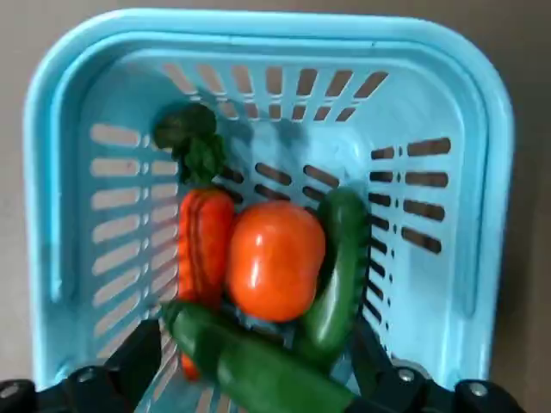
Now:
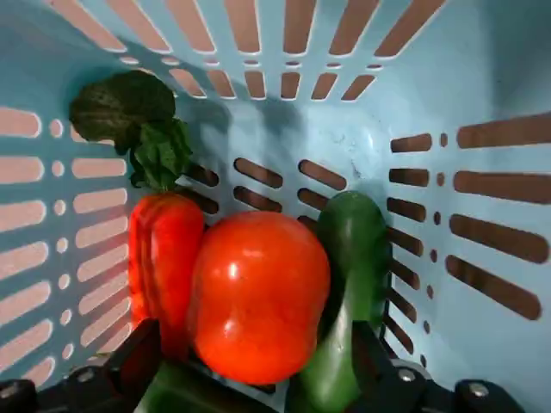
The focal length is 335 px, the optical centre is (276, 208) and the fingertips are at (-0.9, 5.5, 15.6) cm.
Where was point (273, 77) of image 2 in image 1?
[287, 108]
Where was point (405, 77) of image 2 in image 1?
[376, 109]
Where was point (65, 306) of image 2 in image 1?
[145, 260]
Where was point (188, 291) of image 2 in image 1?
[223, 258]
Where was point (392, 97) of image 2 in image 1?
[367, 122]
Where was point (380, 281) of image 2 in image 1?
[362, 253]
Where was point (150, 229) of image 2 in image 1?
[197, 213]
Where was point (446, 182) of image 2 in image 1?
[401, 179]
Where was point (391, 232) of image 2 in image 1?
[370, 217]
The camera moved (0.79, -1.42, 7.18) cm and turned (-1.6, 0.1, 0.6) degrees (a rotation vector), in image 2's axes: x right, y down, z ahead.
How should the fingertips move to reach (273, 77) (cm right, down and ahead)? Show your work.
In image 1: (287, 108)
Lens distortion: small
Without the rotation = (287, 108) rotated by (1.6, -0.1, -0.6) degrees = (285, 98)
Disparity in y = 98 - 77 = 21 px
Pixels from centre = 98 - 208 = -110 px
Depth = (focal length * move down - pixels from centre * move ahead) / disparity = (335 * (-1.42) - (-110) * 7.18) / 21 = (-475.7 - (-789.8)) / 21 = 314.1 / 21 = 15.0 cm
Right of the camera = (x - centre x) * depth / focal length = (273 - 276) * 15.0 / 335 = -0.1 cm
Down from the camera = (y - centre y) * depth / focal length = (77 - 208) * 15.0 / 335 = -5.9 cm
From the fingertips = (right, down, depth) - fingertips = (-0.1, -5.9, 15.0) - (-0.9, 5.5, 15.6) = (0.8, -11.4, -0.6) cm
Between the fingers? no
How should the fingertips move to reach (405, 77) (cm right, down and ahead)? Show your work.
In image 1: (376, 109)
Lens distortion: small
Without the rotation = (376, 109) rotated by (1.6, -0.1, -0.6) degrees = (375, 98)
Disparity in x = 375 - 405 = -30 px
Pixels from centre = 375 - 276 = 99 px
Depth = (focal length * move right - pixels from centre * move ahead) / disparity = (335 * 0.79 - 99 * 7.18) / (-30) = (264.65 - 710.82) / (-30) = -446.17 / (-30) = 14.9 cm
Right of the camera = (x - centre x) * depth / focal length = (405 - 276) * 14.9 / 335 = 5.7 cm
Down from the camera = (y - centre y) * depth / focal length = (77 - 208) * 14.9 / 335 = -5.8 cm
From the fingertips = (right, down, depth) - fingertips = (5.7, -5.8, 14.9) - (-0.9, 5.5, 15.6) = (6.6, -11.3, -0.7) cm
Between the fingers? no
